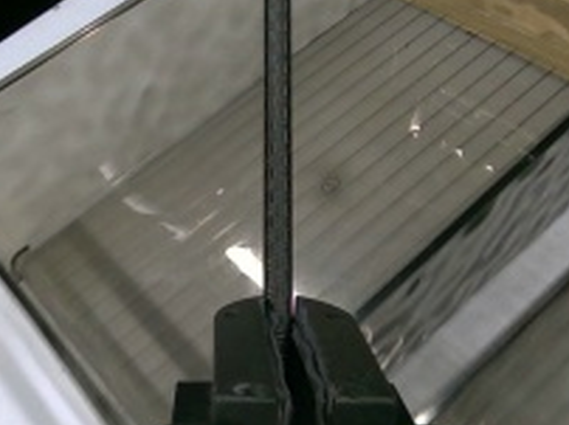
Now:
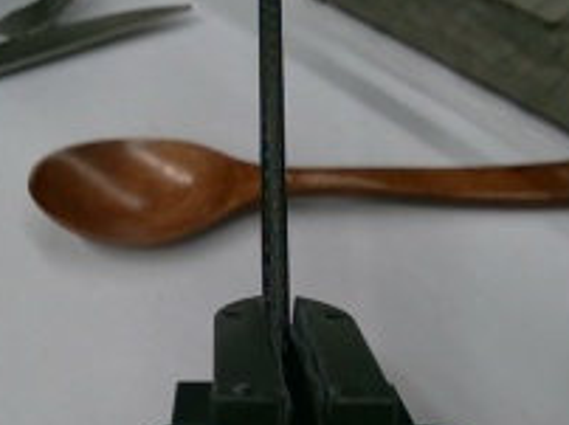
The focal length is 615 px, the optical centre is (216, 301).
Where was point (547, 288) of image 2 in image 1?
out of view
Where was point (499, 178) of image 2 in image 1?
out of view
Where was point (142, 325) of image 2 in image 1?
out of view
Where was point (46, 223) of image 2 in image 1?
out of view
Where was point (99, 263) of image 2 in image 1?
out of view
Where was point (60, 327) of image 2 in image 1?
out of view
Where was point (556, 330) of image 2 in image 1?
out of view
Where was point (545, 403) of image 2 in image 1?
out of view
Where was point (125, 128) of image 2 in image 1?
out of view
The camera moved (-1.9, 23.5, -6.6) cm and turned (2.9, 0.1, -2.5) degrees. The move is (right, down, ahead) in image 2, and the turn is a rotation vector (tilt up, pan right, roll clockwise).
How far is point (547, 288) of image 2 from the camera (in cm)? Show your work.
Same point in image 1: out of view, so can't triangulate
Estimated depth ≈ 16.3 cm
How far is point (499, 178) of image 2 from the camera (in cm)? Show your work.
Same point in image 1: out of view, so can't triangulate
Estimated depth ≈ 17.7 cm
